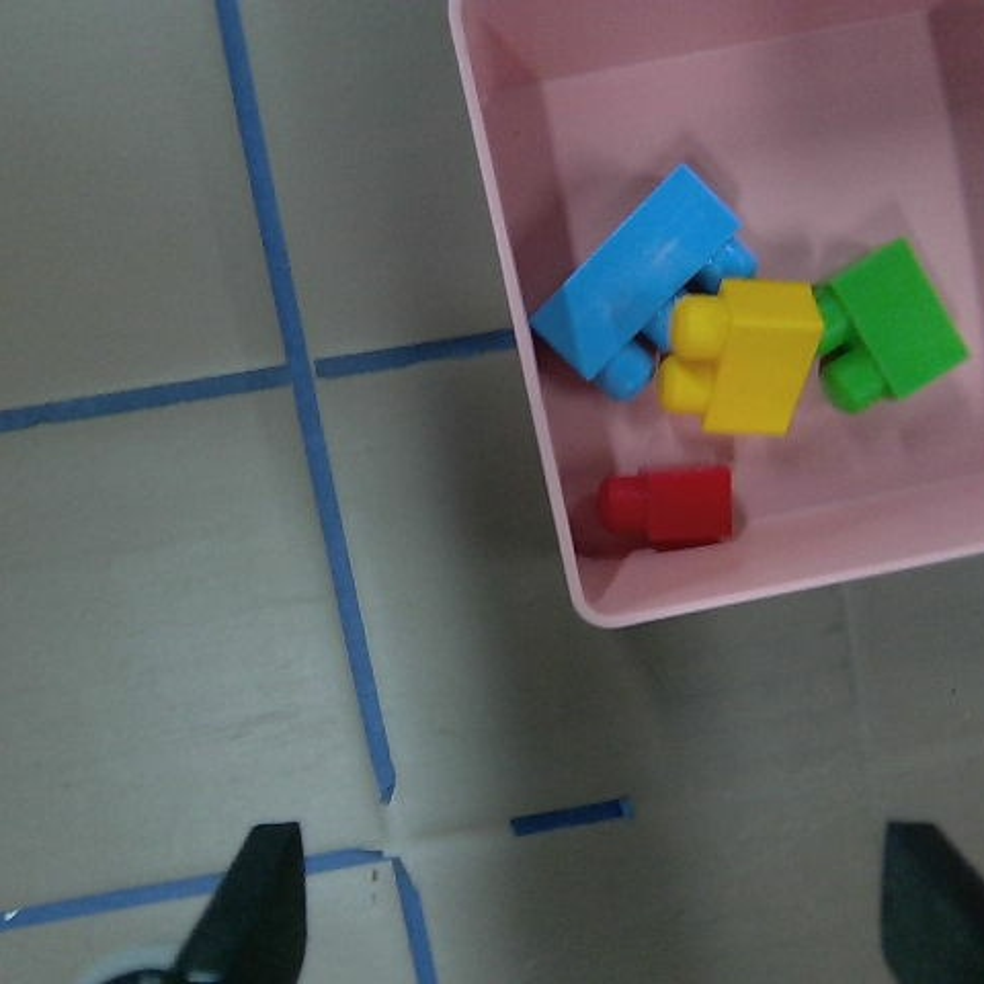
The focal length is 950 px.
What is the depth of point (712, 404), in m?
0.419
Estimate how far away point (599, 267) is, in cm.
41.0
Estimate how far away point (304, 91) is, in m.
0.427
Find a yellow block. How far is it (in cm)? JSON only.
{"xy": [736, 367], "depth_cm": 40.8}
